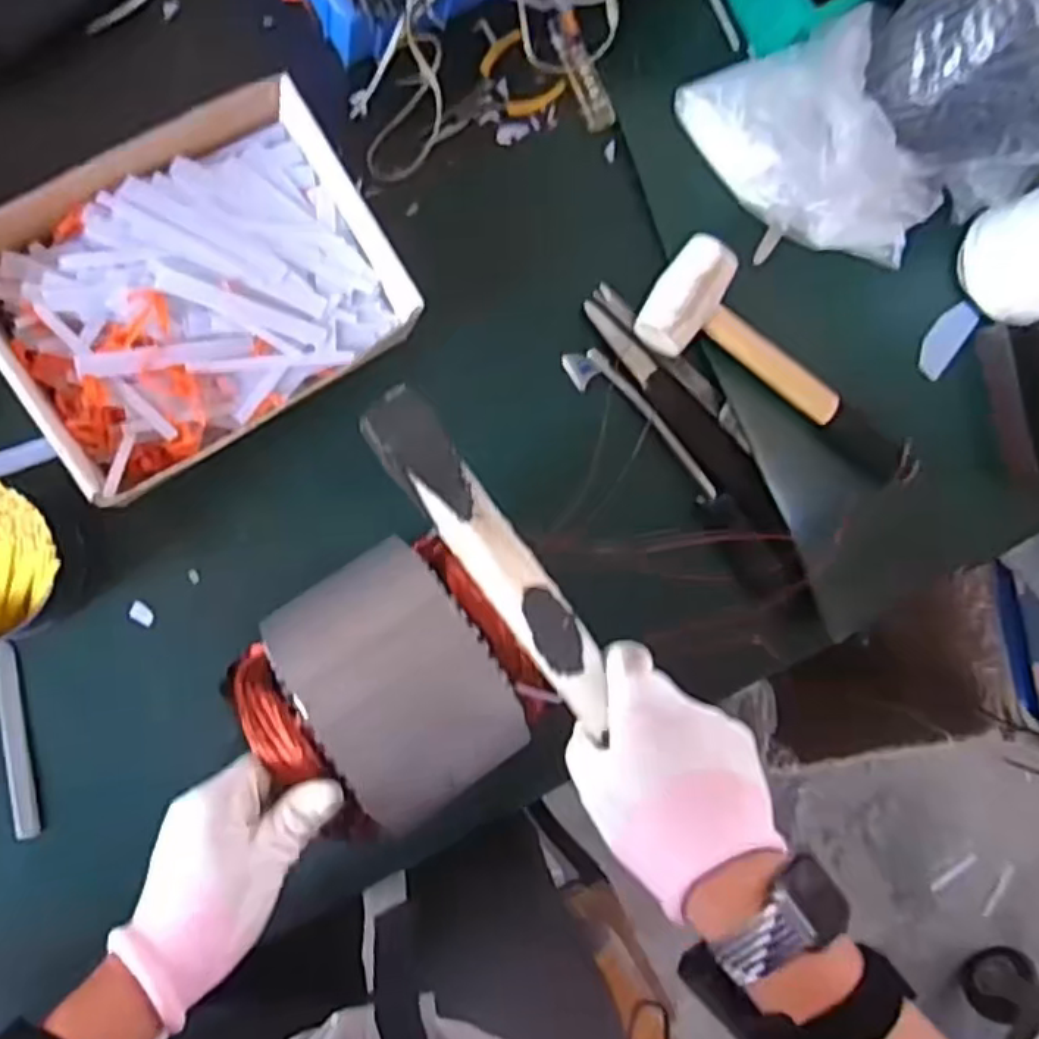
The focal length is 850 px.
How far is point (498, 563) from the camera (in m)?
0.461
